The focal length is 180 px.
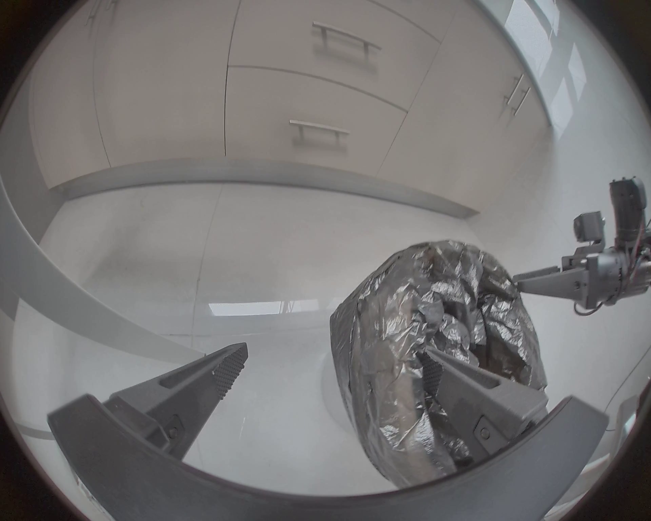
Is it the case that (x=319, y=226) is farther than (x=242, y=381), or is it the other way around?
(x=319, y=226)

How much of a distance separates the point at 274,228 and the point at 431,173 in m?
0.588

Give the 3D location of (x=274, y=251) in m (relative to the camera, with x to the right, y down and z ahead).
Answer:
(-0.117, -0.021, 0.397)

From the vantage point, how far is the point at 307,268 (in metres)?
0.394

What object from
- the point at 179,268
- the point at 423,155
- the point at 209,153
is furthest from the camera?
the point at 423,155

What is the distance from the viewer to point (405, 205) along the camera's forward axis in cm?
73.1

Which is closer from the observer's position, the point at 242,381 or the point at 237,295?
the point at 242,381

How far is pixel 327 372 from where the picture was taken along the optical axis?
275 millimetres

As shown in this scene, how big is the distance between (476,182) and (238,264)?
3.228ft

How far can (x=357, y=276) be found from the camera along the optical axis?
1.384 feet

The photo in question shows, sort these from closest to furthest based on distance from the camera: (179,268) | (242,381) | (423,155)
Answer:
(242,381), (179,268), (423,155)

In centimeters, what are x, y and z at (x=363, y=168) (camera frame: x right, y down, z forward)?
(11.9, -28.9, 50.7)

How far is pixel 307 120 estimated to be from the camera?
358 millimetres

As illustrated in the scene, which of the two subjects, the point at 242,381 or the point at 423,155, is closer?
the point at 242,381

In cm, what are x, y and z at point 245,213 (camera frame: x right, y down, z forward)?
(-21.6, -12.9, 44.1)

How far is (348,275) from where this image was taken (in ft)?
1.367

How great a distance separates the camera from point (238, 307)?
30.0 cm

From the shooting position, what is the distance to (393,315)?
0.292ft

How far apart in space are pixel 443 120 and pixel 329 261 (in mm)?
553

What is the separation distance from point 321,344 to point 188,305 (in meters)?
0.261

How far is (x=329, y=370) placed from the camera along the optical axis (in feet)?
0.913

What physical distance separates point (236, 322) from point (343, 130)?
0.496m

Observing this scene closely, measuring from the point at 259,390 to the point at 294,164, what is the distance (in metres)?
0.549
